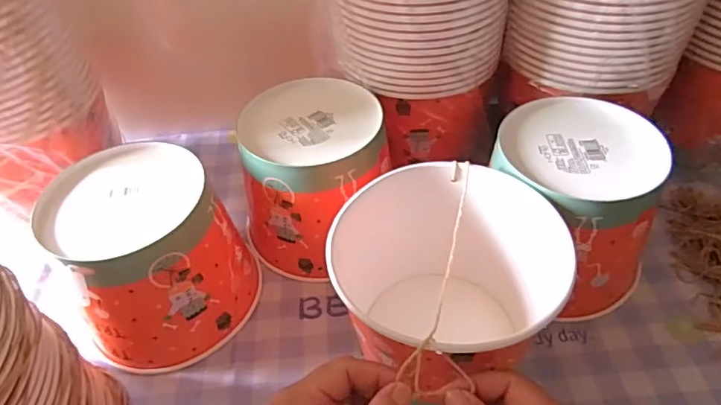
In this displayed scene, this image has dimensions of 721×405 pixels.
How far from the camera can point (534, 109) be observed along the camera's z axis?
1.518 ft

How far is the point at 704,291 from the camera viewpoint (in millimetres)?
468

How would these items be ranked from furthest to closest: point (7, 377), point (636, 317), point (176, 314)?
1. point (636, 317)
2. point (176, 314)
3. point (7, 377)

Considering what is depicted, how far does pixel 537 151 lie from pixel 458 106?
0.098 m

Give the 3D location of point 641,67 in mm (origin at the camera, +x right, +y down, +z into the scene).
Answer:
(241, -116, 444)

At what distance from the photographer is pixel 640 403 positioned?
40.5 cm

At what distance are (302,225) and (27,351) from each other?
0.724ft

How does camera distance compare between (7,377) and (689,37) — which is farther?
(689,37)

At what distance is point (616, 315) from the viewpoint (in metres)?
0.461

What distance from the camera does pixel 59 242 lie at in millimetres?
392

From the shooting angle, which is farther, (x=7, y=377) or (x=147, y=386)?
(x=147, y=386)

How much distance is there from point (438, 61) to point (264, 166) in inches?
6.97

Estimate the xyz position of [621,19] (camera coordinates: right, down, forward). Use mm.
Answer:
(209, -146, 415)

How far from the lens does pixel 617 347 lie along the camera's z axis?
43.9cm

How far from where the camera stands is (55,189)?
0.419 metres

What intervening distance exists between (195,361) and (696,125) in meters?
0.533

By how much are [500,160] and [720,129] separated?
27.0 cm

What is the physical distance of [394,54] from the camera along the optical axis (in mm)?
454

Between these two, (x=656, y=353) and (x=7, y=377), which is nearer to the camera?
(x=7, y=377)

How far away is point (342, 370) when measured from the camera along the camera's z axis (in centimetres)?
30.1

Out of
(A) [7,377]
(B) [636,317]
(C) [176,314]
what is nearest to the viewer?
(A) [7,377]

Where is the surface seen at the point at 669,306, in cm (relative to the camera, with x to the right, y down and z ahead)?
(27.6, 9.3, 46.4)

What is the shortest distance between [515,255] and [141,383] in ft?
1.093
